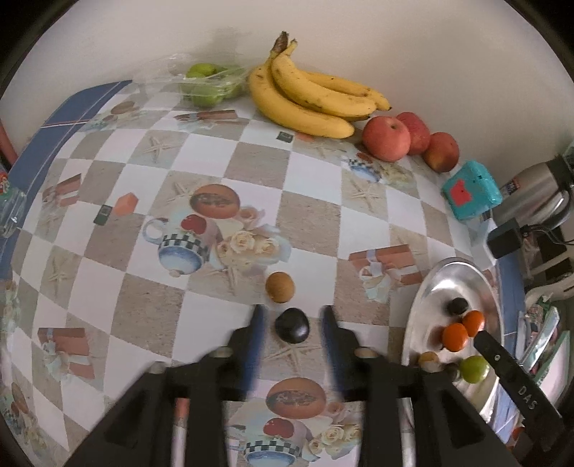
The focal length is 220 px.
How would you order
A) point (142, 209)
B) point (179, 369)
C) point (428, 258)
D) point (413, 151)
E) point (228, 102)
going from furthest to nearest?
point (413, 151), point (228, 102), point (428, 258), point (142, 209), point (179, 369)

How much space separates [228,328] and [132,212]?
0.508 ft

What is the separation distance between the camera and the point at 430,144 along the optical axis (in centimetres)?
30.3

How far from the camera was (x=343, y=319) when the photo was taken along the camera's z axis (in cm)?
19.5

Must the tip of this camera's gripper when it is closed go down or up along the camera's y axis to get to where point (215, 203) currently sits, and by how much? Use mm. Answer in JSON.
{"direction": "up", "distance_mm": 84}

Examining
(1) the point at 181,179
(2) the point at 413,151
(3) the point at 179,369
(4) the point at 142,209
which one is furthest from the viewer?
(2) the point at 413,151

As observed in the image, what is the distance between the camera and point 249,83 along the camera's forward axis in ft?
0.784

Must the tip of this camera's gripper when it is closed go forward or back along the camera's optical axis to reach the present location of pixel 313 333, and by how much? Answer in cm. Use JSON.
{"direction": "forward", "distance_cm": 5.5}

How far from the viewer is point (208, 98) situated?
241 mm

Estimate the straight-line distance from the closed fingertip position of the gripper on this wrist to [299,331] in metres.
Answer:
0.042

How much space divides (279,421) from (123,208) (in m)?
0.257

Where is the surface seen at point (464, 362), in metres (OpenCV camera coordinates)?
(0.221, 0.139, 0.189)

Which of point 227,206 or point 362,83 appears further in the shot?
point 362,83

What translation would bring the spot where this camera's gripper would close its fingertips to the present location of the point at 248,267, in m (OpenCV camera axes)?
(-0.037, -0.022, 0.063)

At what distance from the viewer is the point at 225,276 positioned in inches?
7.33

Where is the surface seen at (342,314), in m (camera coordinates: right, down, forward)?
(0.048, 0.057, 0.196)

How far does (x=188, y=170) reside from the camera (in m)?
0.213

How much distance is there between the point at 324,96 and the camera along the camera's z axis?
0.230 metres

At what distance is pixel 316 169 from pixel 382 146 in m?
0.109

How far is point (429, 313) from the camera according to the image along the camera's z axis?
0.710 feet

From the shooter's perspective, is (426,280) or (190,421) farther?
(426,280)

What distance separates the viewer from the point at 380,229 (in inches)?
9.45

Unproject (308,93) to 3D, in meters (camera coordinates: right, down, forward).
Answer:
(0.023, -0.204, 0.229)

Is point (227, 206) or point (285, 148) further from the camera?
point (285, 148)

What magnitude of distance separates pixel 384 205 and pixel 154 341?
288mm

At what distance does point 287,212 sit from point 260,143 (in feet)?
0.340

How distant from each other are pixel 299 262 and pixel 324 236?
40 mm
